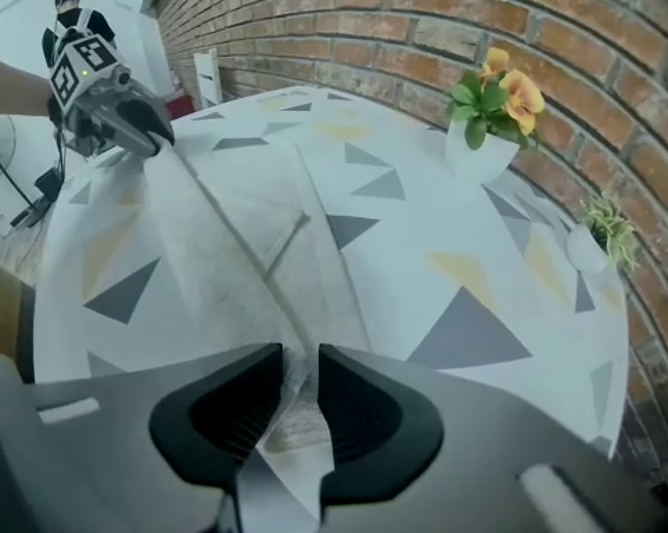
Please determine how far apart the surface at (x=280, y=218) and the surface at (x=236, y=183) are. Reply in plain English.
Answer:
Taking depth into account, the surface at (x=280, y=218) and the surface at (x=236, y=183) are 0.07 m apart.
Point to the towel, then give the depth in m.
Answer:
(x=297, y=385), 0.11 m
